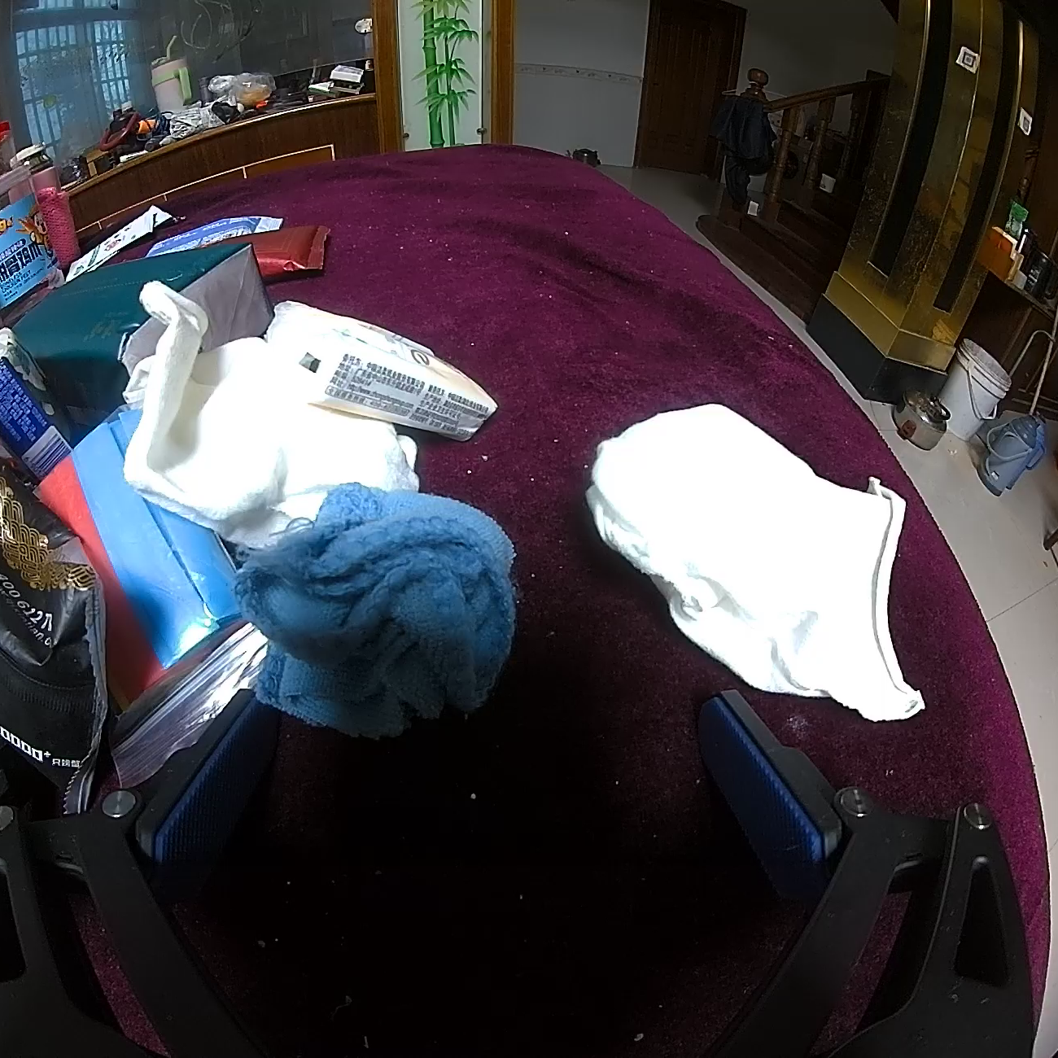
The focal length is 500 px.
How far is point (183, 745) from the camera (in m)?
0.097
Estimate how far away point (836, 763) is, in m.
0.098
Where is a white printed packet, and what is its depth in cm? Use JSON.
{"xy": [394, 375], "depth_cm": 12.7}
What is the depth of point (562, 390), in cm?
18.2
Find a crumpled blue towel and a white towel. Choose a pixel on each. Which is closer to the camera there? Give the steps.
Crumpled blue towel: at (386, 603), depth ≈ 8.8 cm
White towel: at (231, 440), depth ≈ 10.9 cm
Comparison: 8.8 < 10.9
Closer: crumpled blue towel
